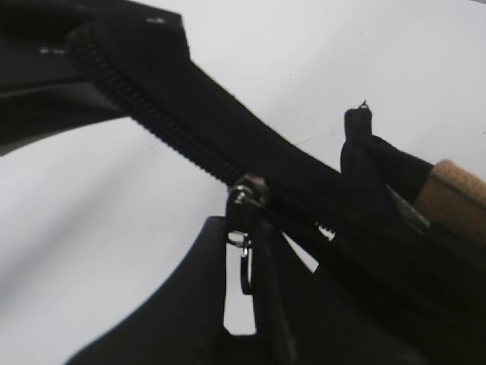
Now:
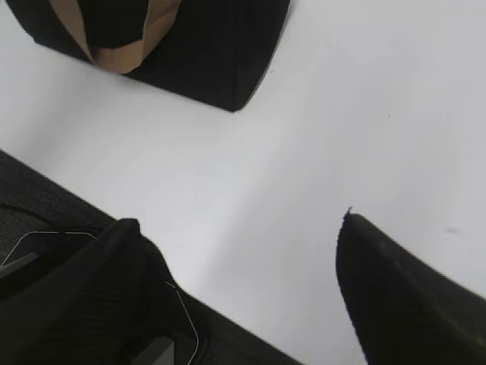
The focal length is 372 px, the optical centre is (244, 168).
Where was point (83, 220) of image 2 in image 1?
out of view
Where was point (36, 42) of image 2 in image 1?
out of view
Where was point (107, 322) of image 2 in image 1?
on the gripper
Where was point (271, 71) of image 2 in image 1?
out of view
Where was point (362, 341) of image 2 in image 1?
on the gripper
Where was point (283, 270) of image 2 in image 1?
out of view
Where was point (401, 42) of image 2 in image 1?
out of view
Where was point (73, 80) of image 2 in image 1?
out of view
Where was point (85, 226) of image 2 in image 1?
out of view
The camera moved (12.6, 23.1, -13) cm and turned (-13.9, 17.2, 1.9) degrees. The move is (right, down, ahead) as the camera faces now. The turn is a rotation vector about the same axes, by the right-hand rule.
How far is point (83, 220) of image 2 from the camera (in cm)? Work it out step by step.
Same point in image 1: out of view, so can't triangulate
Estimated depth ≈ 105.6 cm
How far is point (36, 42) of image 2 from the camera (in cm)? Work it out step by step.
Same point in image 1: out of view, so can't triangulate
Estimated depth ≈ 42.1 cm
